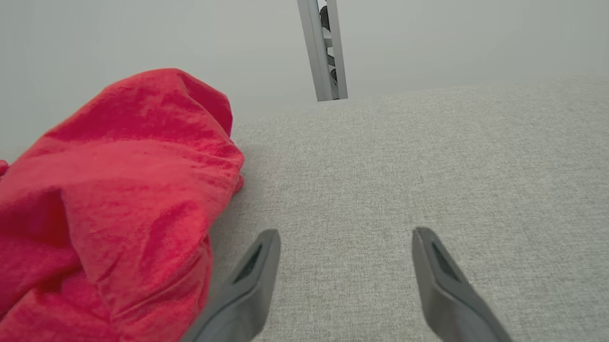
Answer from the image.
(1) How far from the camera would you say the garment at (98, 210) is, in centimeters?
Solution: about 13.9 cm
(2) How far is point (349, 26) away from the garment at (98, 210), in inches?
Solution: about 24.4 in
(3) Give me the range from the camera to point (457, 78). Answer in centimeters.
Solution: about 66.5 cm
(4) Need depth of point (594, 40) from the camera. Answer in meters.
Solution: about 0.582 m
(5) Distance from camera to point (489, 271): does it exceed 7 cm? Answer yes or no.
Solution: yes
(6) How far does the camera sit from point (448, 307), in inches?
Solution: about 2.9 in
